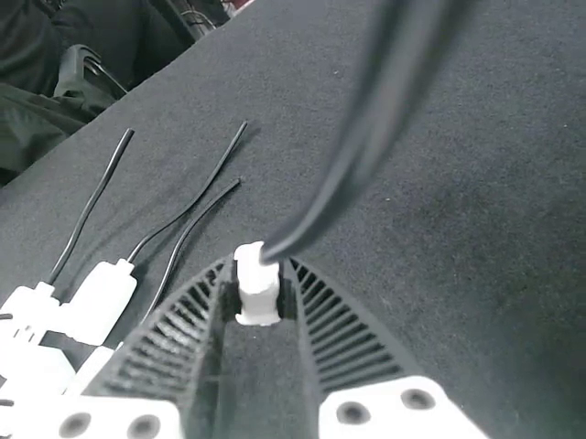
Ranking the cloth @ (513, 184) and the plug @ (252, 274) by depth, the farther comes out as the cloth.
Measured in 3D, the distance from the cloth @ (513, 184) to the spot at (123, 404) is 8.0 in.
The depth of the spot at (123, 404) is 3.0 in.
